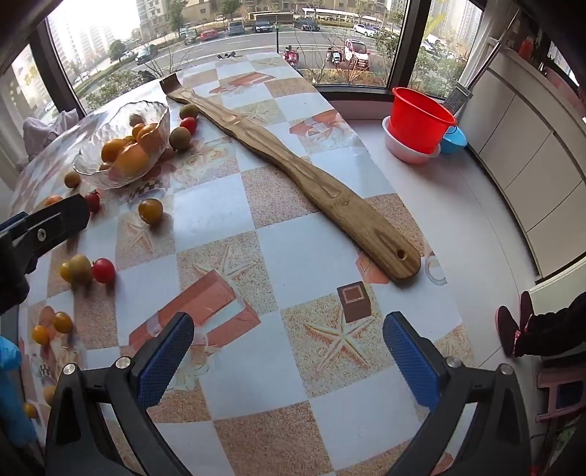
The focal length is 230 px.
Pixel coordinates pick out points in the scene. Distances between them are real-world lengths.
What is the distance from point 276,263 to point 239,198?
0.218 feet

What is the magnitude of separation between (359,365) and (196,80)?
469mm

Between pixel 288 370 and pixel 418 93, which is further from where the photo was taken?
pixel 418 93

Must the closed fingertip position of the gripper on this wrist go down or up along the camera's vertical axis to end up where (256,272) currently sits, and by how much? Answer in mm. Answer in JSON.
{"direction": "up", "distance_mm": 21}

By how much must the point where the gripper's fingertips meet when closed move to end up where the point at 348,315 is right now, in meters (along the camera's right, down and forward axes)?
(0.040, 0.007, 0.013)

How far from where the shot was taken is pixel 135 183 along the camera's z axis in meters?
0.197

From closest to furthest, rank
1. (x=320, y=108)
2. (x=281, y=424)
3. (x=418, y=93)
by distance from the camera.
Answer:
1. (x=281, y=424)
2. (x=320, y=108)
3. (x=418, y=93)

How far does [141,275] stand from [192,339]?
0.284 ft

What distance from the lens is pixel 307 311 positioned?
0.144m

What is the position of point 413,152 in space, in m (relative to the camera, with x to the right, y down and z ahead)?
(0.595, -0.461, 0.872)

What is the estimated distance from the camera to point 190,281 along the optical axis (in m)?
0.153

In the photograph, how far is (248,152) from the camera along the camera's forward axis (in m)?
0.207

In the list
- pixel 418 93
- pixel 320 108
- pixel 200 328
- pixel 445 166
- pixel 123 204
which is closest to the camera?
pixel 200 328

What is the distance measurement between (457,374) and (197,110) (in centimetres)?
33.1

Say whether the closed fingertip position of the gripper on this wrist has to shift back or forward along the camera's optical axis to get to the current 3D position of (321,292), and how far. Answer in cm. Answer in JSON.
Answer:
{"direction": "forward", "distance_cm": 2.0}

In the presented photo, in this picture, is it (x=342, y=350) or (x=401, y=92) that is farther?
(x=401, y=92)

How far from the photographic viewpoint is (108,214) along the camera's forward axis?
0.181m

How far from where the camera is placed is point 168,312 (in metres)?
0.143

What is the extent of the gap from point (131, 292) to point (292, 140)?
0.679 ft

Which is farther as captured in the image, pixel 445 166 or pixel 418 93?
pixel 445 166

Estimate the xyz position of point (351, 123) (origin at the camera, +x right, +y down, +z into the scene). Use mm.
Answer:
(356, -706, 1084)

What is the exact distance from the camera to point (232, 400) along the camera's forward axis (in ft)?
0.391

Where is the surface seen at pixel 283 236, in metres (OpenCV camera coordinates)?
(-0.003, -0.010, 0.168)

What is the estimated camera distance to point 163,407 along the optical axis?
11.3 centimetres

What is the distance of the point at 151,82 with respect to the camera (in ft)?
1.018

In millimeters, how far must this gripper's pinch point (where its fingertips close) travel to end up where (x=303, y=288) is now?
26

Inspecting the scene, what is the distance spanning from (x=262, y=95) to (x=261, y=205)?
0.635 feet
